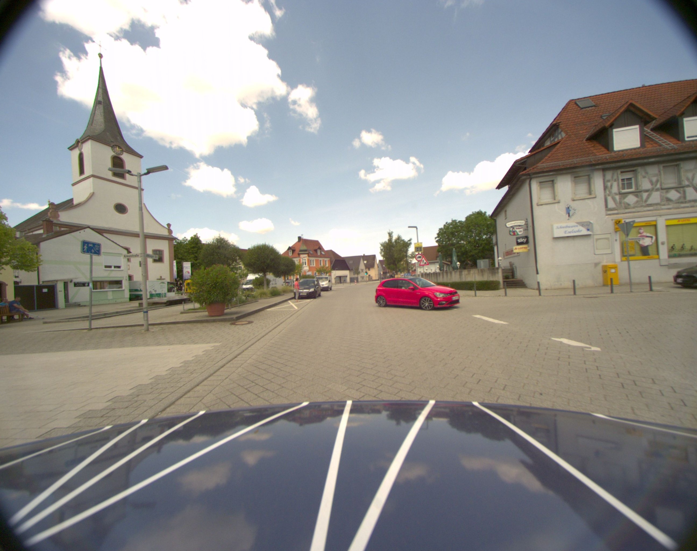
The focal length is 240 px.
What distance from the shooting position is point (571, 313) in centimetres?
823

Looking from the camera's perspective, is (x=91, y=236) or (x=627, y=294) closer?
(x=627, y=294)

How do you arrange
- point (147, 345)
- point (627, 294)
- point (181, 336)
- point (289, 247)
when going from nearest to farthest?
1. point (147, 345)
2. point (181, 336)
3. point (627, 294)
4. point (289, 247)

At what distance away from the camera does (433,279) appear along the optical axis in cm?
2828

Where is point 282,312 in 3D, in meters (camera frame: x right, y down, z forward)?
(-3.38, 1.71, 12.27)

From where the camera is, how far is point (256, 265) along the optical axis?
19.9 metres

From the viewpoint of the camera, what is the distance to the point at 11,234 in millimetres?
13124

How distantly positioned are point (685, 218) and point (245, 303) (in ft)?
85.4

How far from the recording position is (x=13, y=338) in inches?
345

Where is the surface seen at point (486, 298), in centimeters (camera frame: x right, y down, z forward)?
(753, 113, 1347)

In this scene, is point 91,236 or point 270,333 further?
point 91,236

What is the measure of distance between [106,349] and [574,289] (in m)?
21.9

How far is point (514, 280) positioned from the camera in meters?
18.9

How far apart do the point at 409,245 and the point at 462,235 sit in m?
40.7

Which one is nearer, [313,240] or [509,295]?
[509,295]

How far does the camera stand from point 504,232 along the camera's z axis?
23.5 m

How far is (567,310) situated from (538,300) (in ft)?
12.0

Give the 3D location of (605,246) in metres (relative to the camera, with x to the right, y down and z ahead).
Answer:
(15.36, -1.93, 14.68)

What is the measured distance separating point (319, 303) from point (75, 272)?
26.7m

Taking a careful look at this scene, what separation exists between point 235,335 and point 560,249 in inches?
734

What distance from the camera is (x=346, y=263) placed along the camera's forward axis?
76.6m

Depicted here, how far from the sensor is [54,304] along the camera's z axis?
21.7 meters

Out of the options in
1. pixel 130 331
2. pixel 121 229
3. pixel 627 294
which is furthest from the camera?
pixel 121 229
